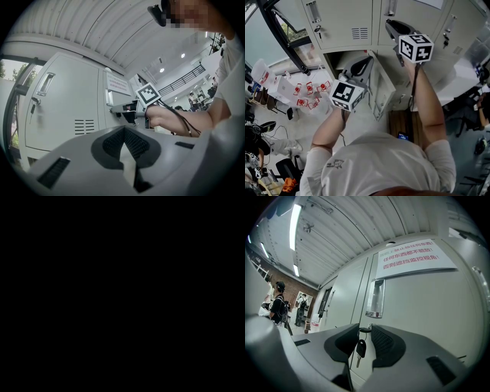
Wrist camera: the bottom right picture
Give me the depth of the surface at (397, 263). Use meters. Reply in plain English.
Estimated at 0.124 m.

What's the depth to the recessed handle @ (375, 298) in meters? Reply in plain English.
Close to 0.126 m.

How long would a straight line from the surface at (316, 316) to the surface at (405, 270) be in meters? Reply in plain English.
approx 1.681 m

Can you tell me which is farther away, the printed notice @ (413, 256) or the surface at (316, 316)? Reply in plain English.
It would be the surface at (316, 316).

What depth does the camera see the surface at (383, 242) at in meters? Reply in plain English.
Maybe 0.897 m.

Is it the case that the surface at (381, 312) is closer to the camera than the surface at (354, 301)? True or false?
true

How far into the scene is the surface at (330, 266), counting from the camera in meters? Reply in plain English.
That's 1.785 m.

